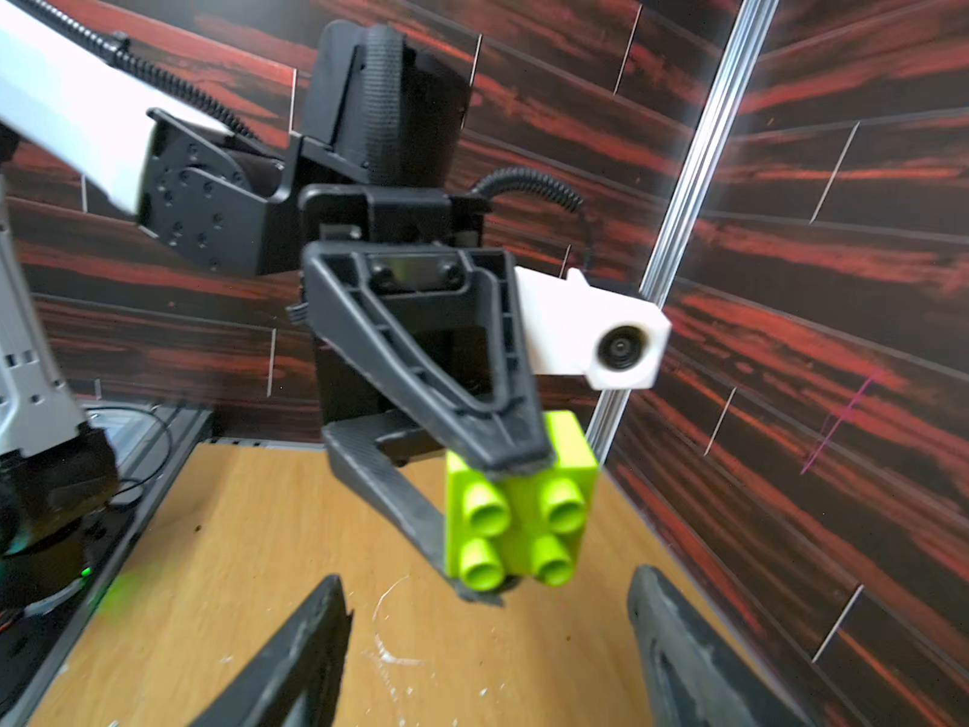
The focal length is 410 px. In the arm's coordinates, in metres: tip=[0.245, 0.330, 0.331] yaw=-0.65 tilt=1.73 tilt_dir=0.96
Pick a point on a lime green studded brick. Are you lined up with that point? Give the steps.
Lime green studded brick: at (500, 536)
Spot straight below the gripper: (484, 591)
Offset right in the image ≈ 0.001 m
Offset up in the image ≈ 0.005 m
Image right, in the arm's axes = (cos(yaw), sin(yaw)) = (cos(-0.65), sin(-0.65)) = (0.796, -0.605)
Image up, in the arm's axes = (-sin(yaw), cos(yaw)) = (0.605, 0.796)
Move = offset right * image right + offset up * image up = 0.001 * (0.796, -0.605) + 0.005 * (0.605, 0.796) = (0.004, 0.003) m
Goal = tip + move = (0.245, 0.330) + (0.004, 0.003) = (0.249, 0.333) m
Distance to move = sqrt(0.004^2 + 0.003^2) = 0.005 m
Lined up (within 0.02 m)? 0.005 < 0.02, so yes
